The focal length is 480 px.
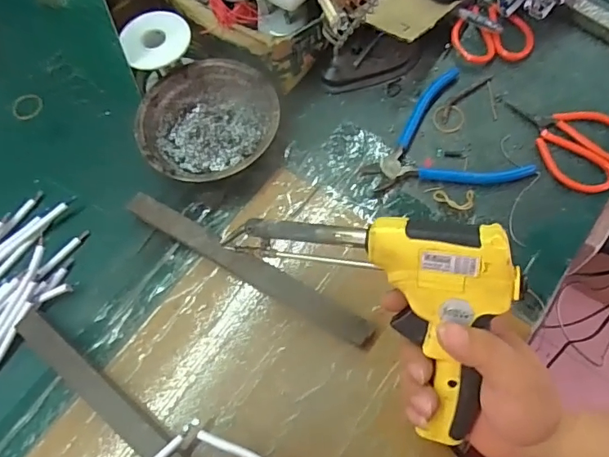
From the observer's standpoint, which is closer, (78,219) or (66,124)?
(78,219)

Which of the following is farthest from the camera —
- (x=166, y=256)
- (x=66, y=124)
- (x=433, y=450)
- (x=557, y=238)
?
(x=66, y=124)

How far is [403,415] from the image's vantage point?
0.352m

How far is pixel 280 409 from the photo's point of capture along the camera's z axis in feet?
1.214

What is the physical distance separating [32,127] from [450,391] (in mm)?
465

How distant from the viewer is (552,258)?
388mm

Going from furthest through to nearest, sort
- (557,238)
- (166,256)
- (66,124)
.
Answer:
(66,124) > (166,256) > (557,238)

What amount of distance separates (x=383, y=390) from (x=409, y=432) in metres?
0.035

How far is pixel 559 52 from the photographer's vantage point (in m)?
0.465

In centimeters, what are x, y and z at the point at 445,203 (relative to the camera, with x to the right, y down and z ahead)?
(12.5, -2.2, 41.7)

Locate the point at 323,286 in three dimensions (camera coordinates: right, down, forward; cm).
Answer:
(1.6, 4.7, 38.9)

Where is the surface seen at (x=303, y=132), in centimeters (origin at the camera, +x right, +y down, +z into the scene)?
(0.0, -9.4, 46.6)

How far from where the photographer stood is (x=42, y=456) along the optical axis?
1.244 ft

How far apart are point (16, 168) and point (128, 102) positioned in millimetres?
121

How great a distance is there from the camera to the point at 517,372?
0.275 metres

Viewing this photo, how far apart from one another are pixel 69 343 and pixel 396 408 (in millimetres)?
267

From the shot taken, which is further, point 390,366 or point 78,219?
point 78,219

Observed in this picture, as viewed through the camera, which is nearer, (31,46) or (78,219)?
(78,219)

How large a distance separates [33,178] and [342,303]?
0.320 metres

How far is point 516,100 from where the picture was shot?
0.446 m

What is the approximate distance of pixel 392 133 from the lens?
453mm

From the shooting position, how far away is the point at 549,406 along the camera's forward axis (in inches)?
11.18

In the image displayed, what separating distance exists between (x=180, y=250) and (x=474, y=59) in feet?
1.107
